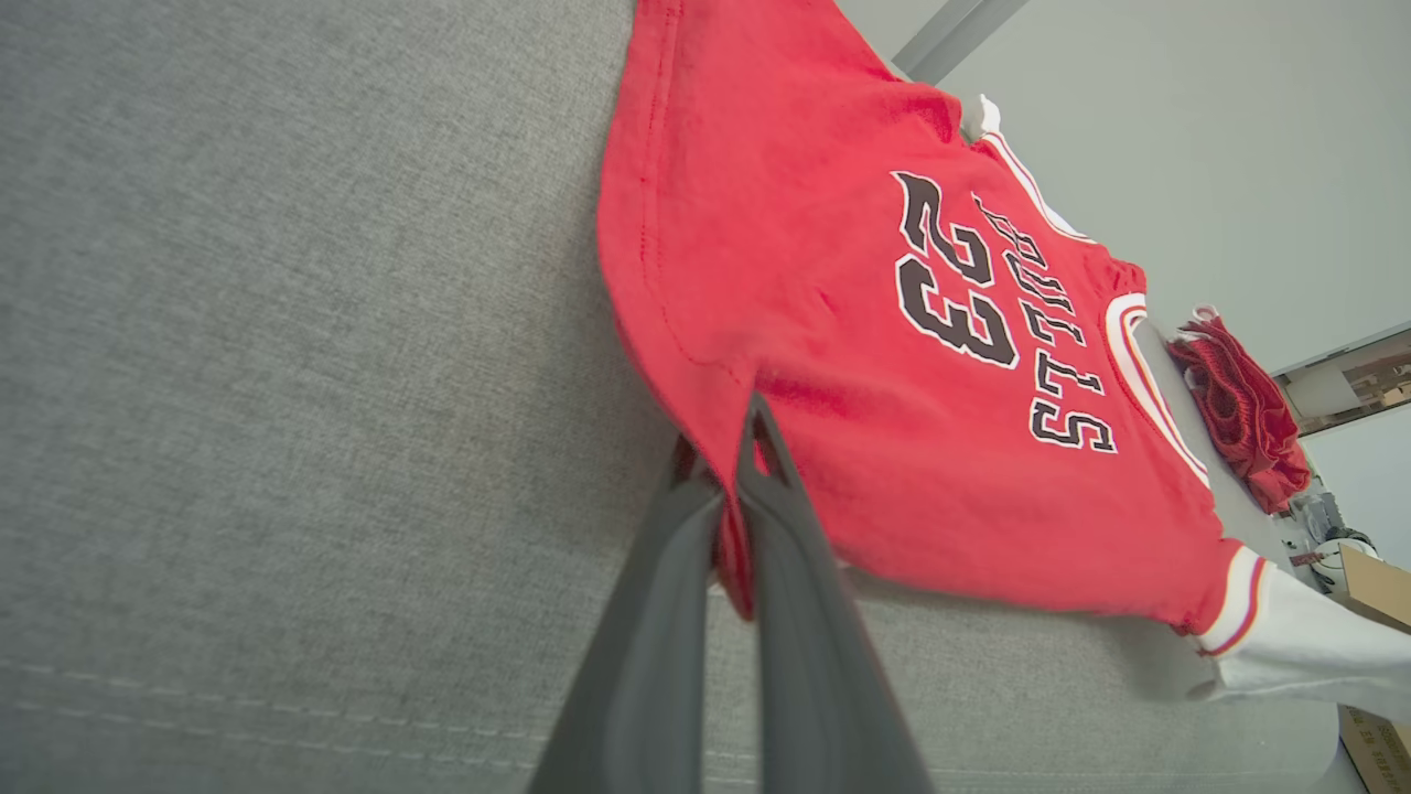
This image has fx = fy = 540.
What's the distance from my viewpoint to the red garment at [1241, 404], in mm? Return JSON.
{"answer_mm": 441}

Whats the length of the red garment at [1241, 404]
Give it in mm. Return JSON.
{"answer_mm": 183}

